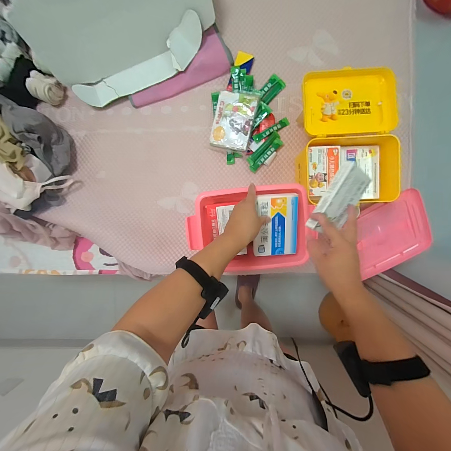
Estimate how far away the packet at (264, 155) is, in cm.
63.7
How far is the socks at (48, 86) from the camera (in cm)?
63.5
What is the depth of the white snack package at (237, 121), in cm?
60.5
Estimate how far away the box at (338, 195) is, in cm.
40.3
